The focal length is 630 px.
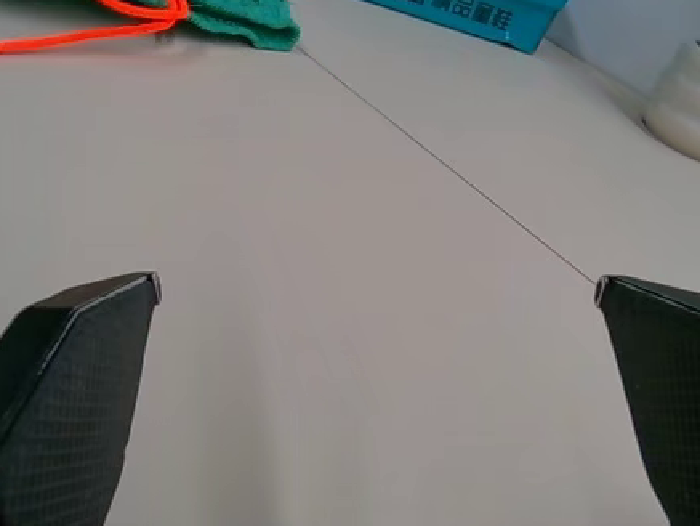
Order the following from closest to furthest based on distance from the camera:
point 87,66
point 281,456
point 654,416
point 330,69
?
point 654,416
point 281,456
point 87,66
point 330,69

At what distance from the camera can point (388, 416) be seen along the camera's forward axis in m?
0.207

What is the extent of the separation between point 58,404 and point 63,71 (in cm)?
27.5

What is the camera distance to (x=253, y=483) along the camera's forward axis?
0.565 ft

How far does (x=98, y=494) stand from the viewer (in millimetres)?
74

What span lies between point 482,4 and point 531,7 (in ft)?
0.169

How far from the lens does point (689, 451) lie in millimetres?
75

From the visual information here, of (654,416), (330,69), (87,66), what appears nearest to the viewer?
(654,416)

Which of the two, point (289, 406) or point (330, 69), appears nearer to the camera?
point (289, 406)

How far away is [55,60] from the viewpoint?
11.93 inches

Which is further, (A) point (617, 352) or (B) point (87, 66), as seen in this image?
(B) point (87, 66)

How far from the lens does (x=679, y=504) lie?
0.077m

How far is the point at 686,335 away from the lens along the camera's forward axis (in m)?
0.077

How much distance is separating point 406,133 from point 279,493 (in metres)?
0.267

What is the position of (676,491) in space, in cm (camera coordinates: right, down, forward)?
(4.1, 2.8, 7.8)

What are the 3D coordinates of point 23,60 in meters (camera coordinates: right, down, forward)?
(-0.152, -0.094, 0.292)

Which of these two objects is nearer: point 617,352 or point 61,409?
point 61,409

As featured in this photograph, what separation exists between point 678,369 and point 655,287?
0.014 meters

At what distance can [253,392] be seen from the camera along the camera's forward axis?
196 millimetres

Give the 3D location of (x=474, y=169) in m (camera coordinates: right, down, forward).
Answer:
(0.075, -0.056, 0.386)

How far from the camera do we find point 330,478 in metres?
0.181

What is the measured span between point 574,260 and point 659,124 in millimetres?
310

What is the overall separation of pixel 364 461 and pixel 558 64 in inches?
23.51
